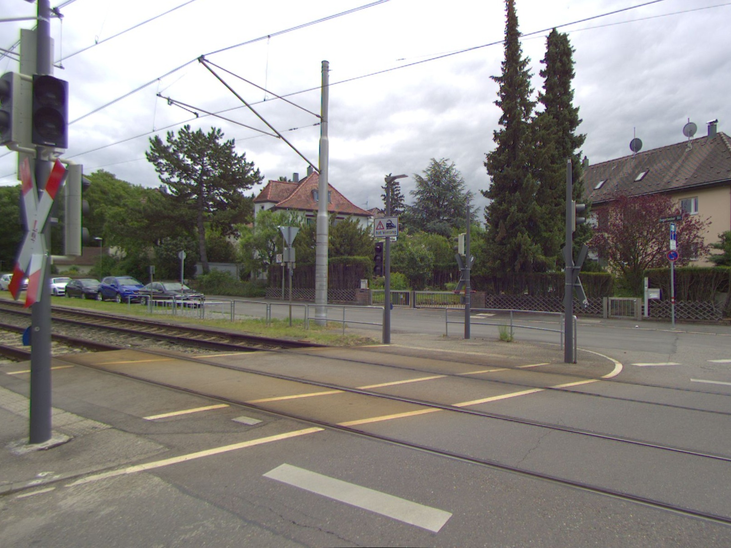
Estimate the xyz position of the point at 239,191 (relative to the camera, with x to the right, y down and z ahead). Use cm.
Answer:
(-1159, -727, 4186)

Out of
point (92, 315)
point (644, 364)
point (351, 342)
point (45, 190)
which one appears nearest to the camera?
point (45, 190)

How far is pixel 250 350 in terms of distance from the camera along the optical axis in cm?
884

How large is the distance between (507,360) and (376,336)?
4.66 meters

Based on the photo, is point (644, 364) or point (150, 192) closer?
point (644, 364)

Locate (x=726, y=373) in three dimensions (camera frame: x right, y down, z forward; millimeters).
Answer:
(6333, 1679, 7660)

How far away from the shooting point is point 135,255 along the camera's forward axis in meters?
46.8

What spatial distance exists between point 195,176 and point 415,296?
84.8 feet

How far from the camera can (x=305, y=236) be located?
31804 millimetres

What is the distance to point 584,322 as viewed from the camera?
17.5m

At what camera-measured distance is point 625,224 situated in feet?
78.8

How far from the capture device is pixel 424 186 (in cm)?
5040

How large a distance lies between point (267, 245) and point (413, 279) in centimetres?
1237

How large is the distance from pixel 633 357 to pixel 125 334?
12308mm

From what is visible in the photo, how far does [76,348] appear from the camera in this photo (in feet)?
29.5

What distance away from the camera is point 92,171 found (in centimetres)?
7082

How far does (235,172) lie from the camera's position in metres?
43.5

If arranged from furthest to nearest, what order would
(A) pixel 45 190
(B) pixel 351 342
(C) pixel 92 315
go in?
(C) pixel 92 315, (B) pixel 351 342, (A) pixel 45 190

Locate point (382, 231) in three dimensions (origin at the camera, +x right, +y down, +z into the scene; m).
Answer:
(0.43, -1.04, 11.48)

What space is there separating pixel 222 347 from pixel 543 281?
1683 cm

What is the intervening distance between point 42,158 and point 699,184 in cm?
3384

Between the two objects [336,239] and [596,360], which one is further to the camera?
[336,239]

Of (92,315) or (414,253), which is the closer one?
(92,315)
